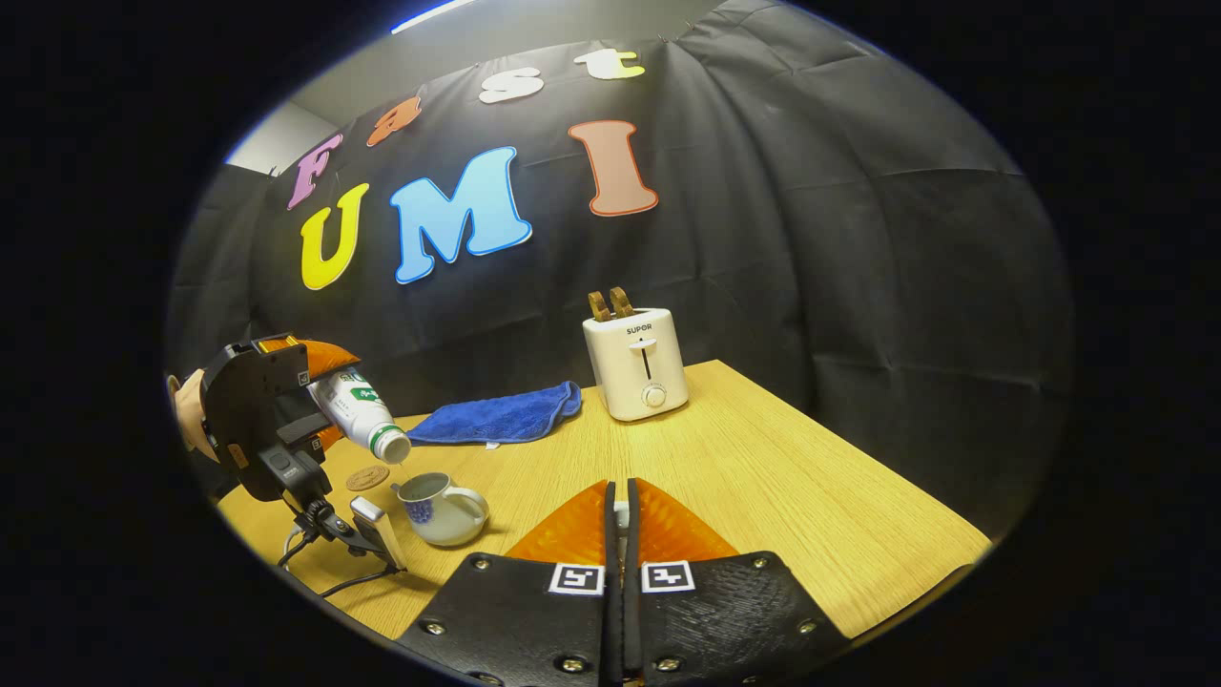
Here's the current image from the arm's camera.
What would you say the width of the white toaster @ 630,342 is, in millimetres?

124

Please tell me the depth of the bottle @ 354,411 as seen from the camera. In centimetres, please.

19.2

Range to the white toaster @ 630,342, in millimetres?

406

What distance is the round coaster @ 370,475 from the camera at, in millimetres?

342

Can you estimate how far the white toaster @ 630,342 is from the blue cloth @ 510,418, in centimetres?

24.2

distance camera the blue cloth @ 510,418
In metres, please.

0.467

